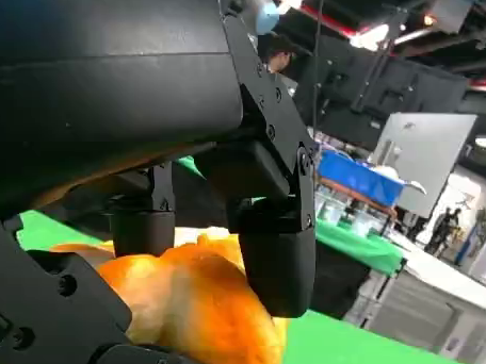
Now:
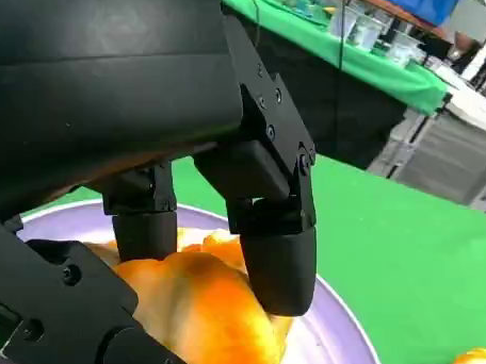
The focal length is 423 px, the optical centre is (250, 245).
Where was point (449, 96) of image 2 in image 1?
[404, 260]
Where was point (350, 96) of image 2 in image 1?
[322, 259]
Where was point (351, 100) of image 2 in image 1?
[323, 262]
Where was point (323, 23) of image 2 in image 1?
hidden
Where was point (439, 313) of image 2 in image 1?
out of view
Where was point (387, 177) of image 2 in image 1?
[360, 327]
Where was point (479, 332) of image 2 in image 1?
out of view
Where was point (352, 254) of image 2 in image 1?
out of view
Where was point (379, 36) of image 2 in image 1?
[344, 213]
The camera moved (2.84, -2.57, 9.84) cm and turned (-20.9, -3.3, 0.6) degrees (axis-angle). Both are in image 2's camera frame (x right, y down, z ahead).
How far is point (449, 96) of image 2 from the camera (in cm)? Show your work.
In image 1: (404, 260)
Lens distortion: small
With the camera's turn undone = (404, 260) rotated by (20.9, 3.3, -0.6) degrees = (442, 97)
Parallax in x = 442 − 449 = -7 px, too small to triangulate
Estimated depth ≈ 89.9 cm
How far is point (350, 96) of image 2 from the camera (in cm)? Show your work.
In image 1: (322, 259)
Lens distortion: small
With the camera's turn undone = (322, 259) rotated by (20.9, 3.3, -0.6) degrees = (352, 97)
Parallax in x = 352 − 350 = 2 px, too small to triangulate
Estimated depth ≈ 88.2 cm
